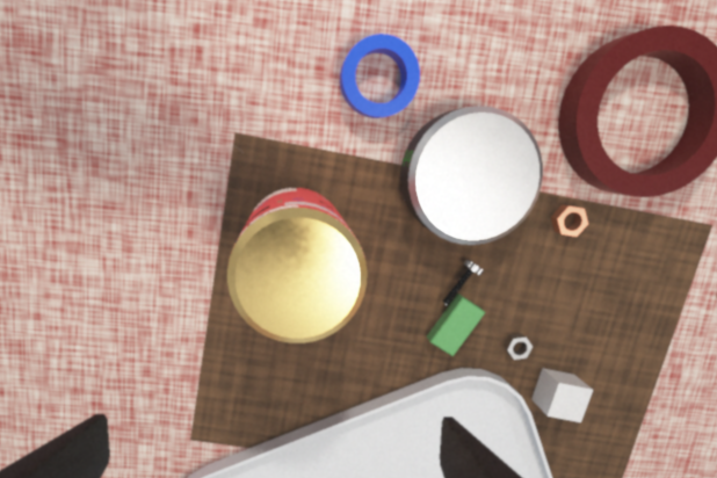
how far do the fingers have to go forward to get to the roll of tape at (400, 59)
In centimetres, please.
Around 22.3 centimetres.

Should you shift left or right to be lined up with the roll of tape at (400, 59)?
Right.

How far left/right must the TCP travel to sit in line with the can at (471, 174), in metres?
Right 0.106 metres.

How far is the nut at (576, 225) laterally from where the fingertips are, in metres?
Right 0.190 metres.

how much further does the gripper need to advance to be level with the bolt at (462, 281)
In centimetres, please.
Around 23.6 centimetres.

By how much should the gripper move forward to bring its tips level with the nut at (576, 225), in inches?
Around 9.5 inches.

